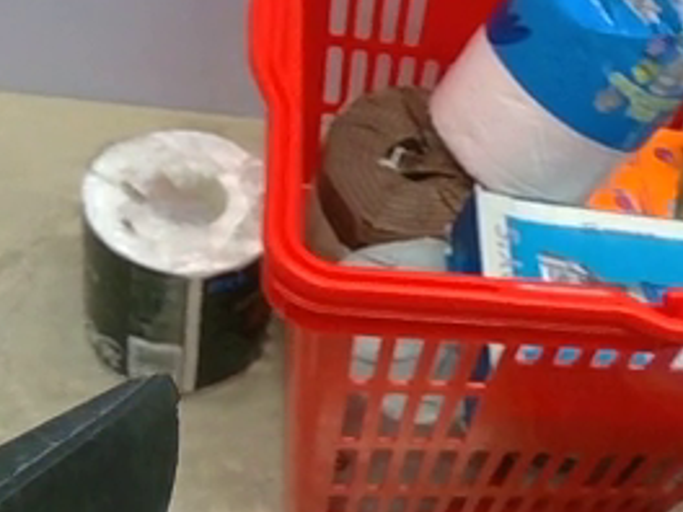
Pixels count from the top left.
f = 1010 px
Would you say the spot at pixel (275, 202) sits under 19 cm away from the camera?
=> no
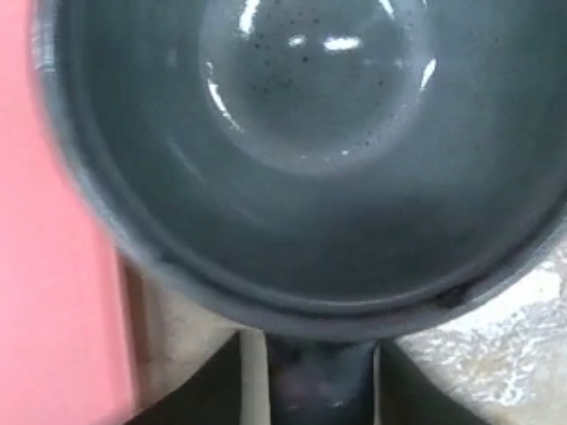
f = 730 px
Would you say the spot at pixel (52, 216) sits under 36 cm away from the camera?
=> yes
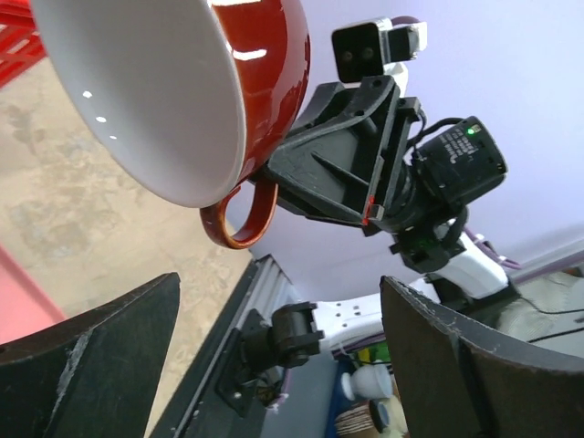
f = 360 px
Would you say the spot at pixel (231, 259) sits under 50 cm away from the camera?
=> no
